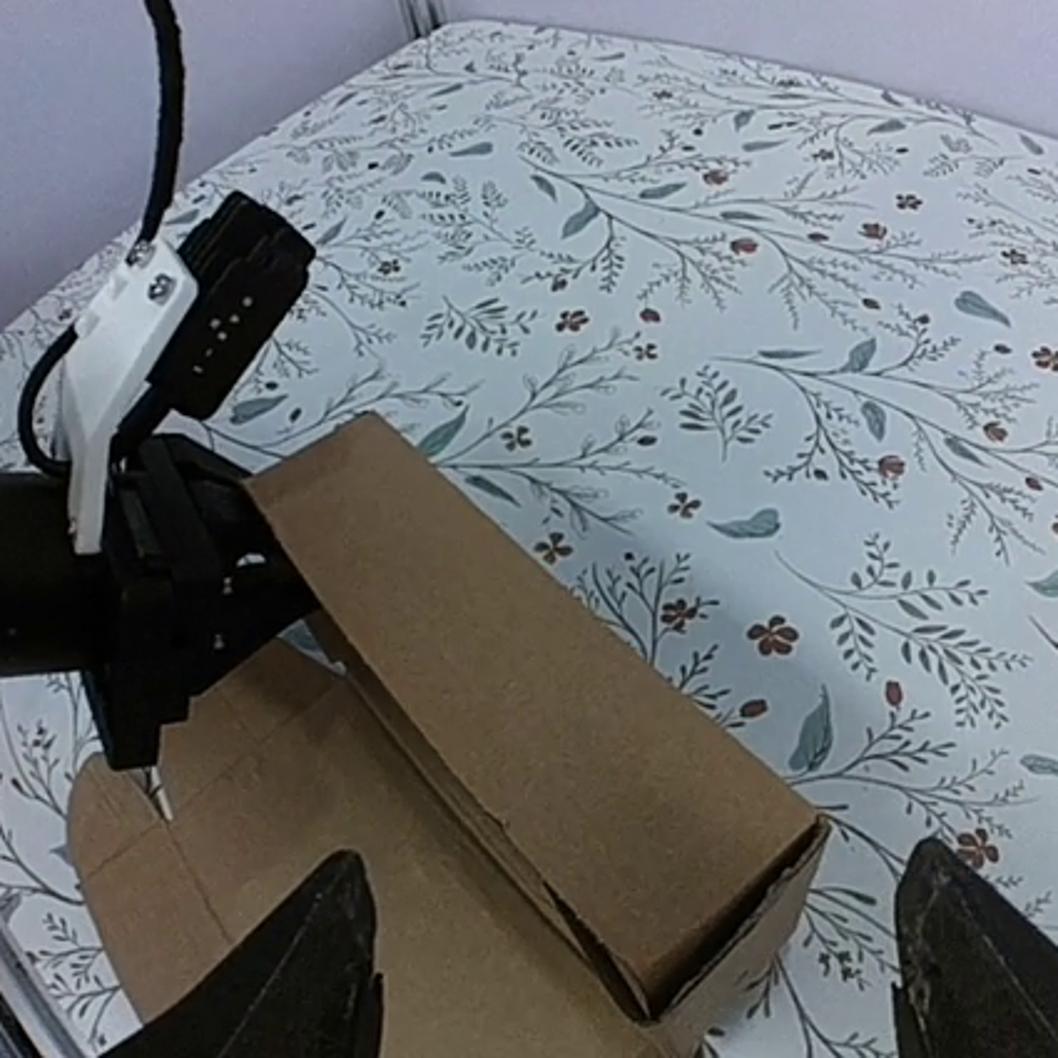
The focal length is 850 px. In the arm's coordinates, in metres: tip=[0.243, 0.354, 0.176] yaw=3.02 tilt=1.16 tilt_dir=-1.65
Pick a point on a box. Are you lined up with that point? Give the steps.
Box: pixel (588, 865)
Where the gripper would land if lowered vertically: (664, 946)
Gap right in the image: about -0.013 m
Gap up in the image: about 0.016 m
Image right, in the arm's axes = (cos(yaw), sin(yaw)) = (cos(3.02), sin(3.02)) = (-0.993, 0.121)
Image up, in the arm's axes = (-sin(yaw), cos(yaw)) = (-0.121, -0.993)
Move = gap right * image right + gap up * image up = -0.013 * (-0.993, 0.121) + 0.016 * (-0.121, -0.993) = (0.011, -0.017) m
Goal = tip + move = (0.243, 0.354) + (0.011, -0.017) = (0.254, 0.337) m
Distance to move = sqrt(0.011^2 + (-0.017)^2) = 0.02025 m
Lined up (within 0.02 m)? 0.02025 >= 0.02, so no
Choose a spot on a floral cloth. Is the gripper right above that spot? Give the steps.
Floral cloth: pixel (972, 449)
Where the gripper would land if lowered vertically: (664, 946)
Gap right in the image: about 0.131 m
Gap up in the image: about 0.203 m
Image right, in the arm's axes = (cos(yaw), sin(yaw)) = (cos(3.02), sin(3.02)) = (-0.993, 0.121)
Image up, in the arm's axes = (-sin(yaw), cos(yaw)) = (-0.121, -0.993)
Move = gap right * image right + gap up * image up = 0.131 * (-0.993, 0.121) + 0.203 * (-0.121, -0.993) = (-0.155, -0.186) m
Goal = tip + move = (0.243, 0.354) + (-0.155, -0.186) = (0.088, 0.168) m
Distance to move = sqrt((-0.155)^2 + (-0.186)^2) = 0.242 m
Lined up (within 0.02 m)? 0.242 >= 0.02, so no
